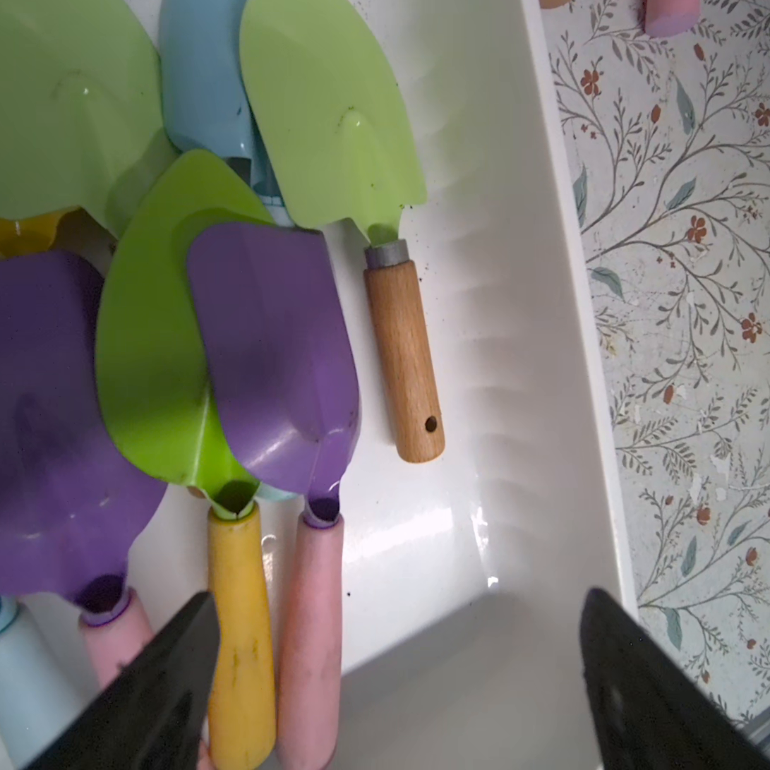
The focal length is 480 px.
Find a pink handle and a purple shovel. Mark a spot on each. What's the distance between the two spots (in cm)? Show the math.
Pink handle: pixel (310, 644), depth ≈ 17.2 cm
Purple shovel: pixel (263, 286), depth ≈ 15.2 cm
Difference across the image ≈ 11.9 cm
Depth difference = 17.2 - 15.2 = 2.0 cm
Distance = √(difference across the image² + depth difference²) = √(11.9² + 2.0²) = 12.1 cm
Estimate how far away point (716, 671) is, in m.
0.307
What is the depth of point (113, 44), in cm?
15.5
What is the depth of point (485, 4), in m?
0.164
